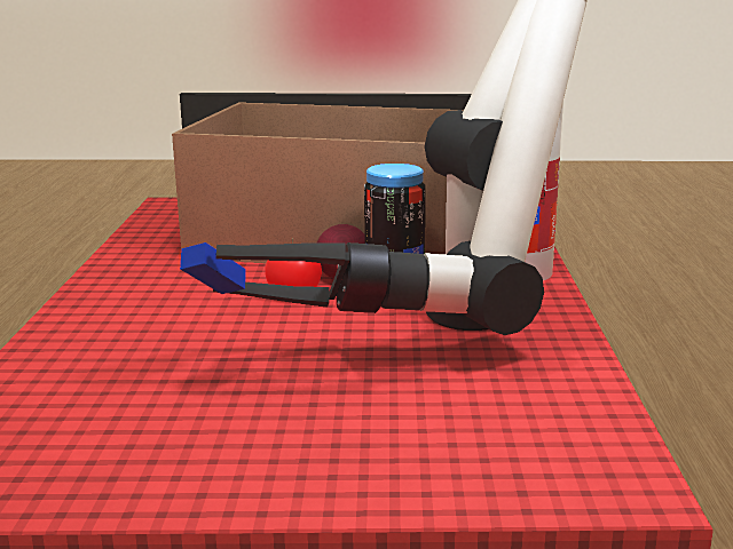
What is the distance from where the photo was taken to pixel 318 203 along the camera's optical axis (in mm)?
1185

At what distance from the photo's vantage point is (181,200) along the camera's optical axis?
122.3cm

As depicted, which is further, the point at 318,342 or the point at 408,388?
the point at 318,342

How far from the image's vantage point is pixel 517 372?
906 millimetres

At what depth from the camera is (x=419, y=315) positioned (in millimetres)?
1051

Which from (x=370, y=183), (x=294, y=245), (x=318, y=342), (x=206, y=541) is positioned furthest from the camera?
(x=370, y=183)

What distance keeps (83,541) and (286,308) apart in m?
0.447

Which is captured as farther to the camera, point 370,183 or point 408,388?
point 370,183

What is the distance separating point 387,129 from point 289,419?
0.678 meters

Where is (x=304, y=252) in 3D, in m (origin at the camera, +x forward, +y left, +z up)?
(0.845, 0.057, 0.021)

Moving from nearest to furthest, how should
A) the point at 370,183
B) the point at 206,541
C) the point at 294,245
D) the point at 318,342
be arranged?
the point at 206,541
the point at 294,245
the point at 318,342
the point at 370,183

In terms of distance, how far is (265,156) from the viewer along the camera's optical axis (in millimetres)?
1178

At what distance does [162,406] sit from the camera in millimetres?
849

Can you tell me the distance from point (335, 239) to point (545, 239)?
0.863 ft

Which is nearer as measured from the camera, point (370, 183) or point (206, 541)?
point (206, 541)

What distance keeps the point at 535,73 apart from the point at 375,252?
252mm

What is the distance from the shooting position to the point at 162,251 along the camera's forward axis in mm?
1282

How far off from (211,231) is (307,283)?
21.3 centimetres

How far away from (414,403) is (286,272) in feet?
0.950

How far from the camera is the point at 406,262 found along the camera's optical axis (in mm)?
890

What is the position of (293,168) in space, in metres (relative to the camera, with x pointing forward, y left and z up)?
(1.176, 0.093, 0.135)

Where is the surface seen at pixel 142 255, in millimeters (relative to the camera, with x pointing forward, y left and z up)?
(1264, 304, 26)

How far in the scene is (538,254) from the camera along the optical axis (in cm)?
113.8
